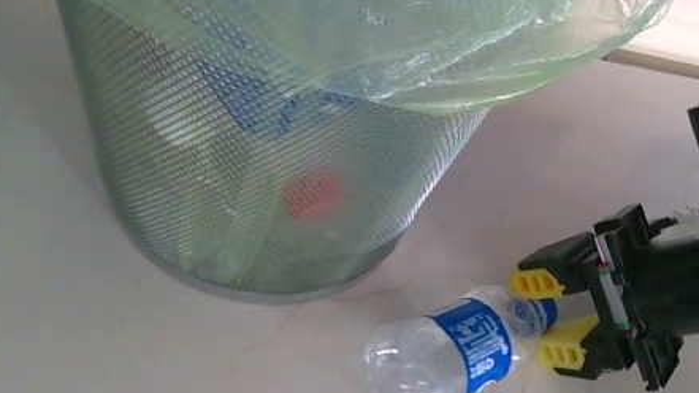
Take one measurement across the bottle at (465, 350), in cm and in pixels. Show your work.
Actual size ≈ 5.0 cm
Edges: (447, 309), (483, 388)
Apparent size = sqrt((483 - 447)^2 + (388 - 309)^2) = 87 px
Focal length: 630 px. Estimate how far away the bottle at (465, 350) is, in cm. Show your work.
Distance from the camera = focal length * actual size / apparent size = 630 * 5.0 / 87 = 36.2 cm
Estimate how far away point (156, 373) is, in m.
0.351
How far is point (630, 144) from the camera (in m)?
0.594
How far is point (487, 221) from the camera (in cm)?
48.8
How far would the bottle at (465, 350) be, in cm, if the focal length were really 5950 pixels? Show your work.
Distance from the camera = focal length * actual size / apparent size = 5950 * 5.0 / 87 = 342.0 cm
